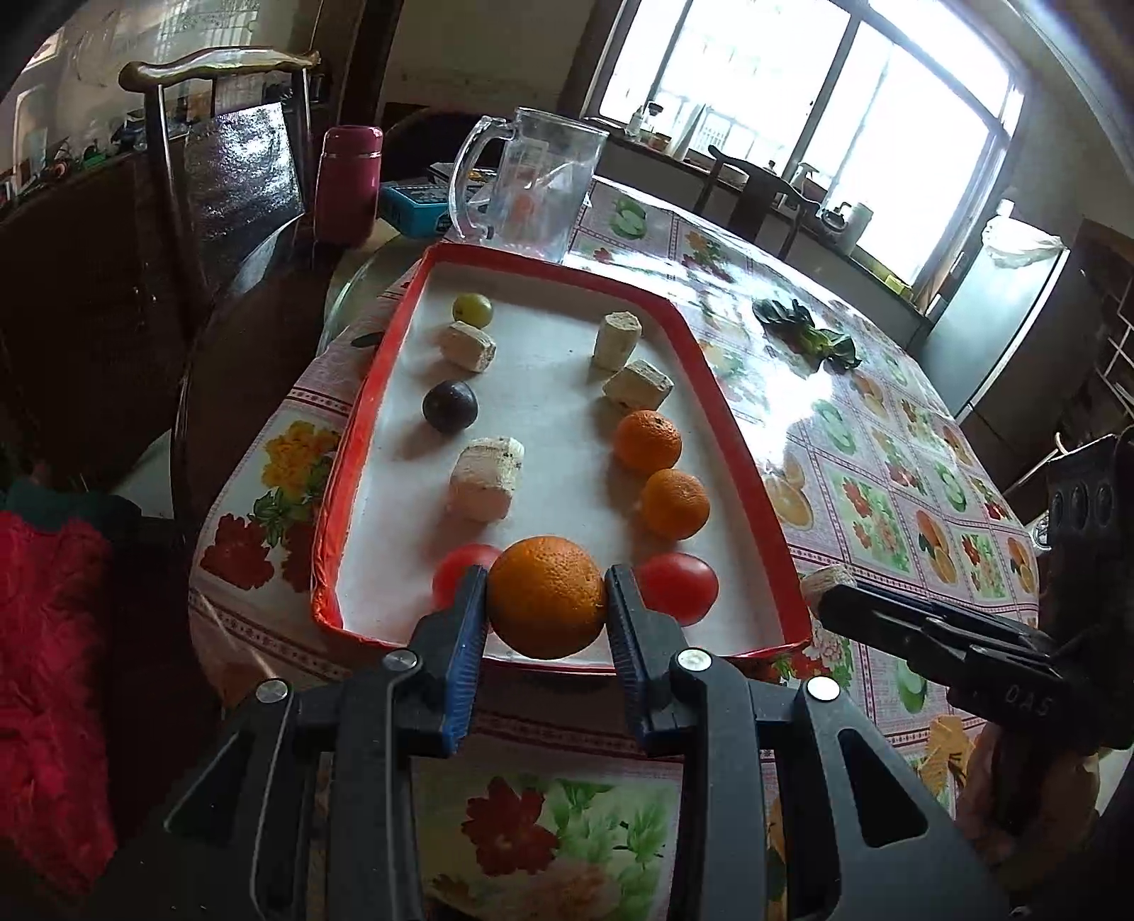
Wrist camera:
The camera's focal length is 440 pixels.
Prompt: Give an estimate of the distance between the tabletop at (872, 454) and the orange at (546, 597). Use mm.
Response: About 435 millimetres, straight-line.

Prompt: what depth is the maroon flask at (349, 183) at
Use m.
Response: It's about 0.34 metres away.

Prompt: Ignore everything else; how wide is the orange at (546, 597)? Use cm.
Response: Best guess: 3 centimetres.

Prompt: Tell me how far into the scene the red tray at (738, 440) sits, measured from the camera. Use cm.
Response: Its depth is about 24 centimetres.

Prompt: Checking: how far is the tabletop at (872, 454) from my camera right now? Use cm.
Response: Roughly 36 centimetres.

